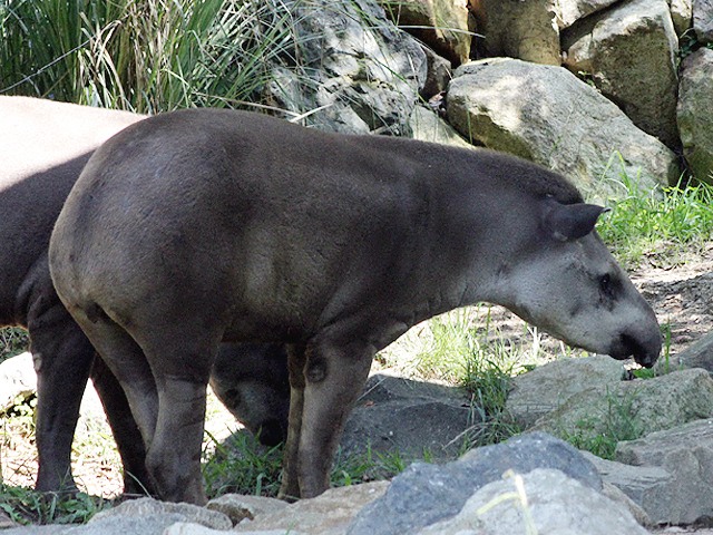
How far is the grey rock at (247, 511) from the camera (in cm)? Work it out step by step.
Opposite edges: (206, 506), (288, 504)
True size ≈ 29.6 cm
Apparent size = √((288 − 206)² + (506 − 504)²) = 82 px
Focal length ≈ 2350 px
Distance from the camera = focal length × true size ÷ apparent size = 2350 × 29.6 ÷ 82 = 848.3 cm
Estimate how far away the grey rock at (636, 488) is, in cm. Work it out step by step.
Opposite edges: (580, 451), (658, 521)
True size ≈ 38.6 cm
Apparent size = √((658 − 580)² + (521 − 451)²) = 105 px
Distance from the camera = focal length × true size ÷ apparent size = 2350 × 38.6 ÷ 105 = 863.9 cm
